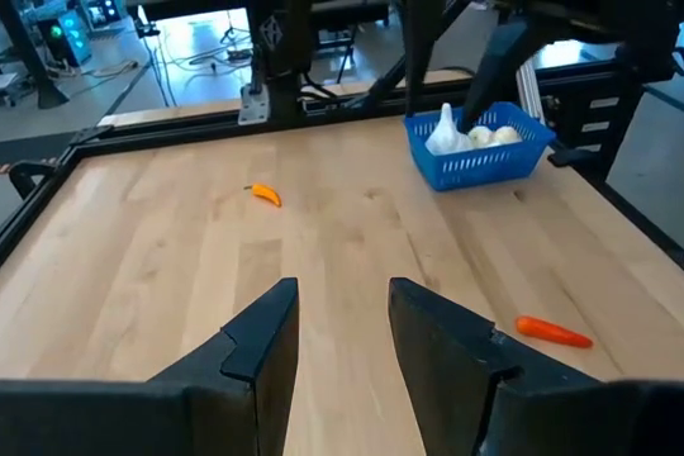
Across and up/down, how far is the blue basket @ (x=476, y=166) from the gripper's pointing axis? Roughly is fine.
19 cm to the right; 4 cm down
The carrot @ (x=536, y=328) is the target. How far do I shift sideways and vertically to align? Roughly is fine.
18 cm to the right; 13 cm down
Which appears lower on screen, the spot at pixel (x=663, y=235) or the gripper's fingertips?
the gripper's fingertips
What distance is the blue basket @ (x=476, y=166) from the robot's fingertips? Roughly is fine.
about 43 cm
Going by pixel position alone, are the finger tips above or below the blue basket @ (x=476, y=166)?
below
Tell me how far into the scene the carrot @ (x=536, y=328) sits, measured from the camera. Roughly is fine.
about 33 cm
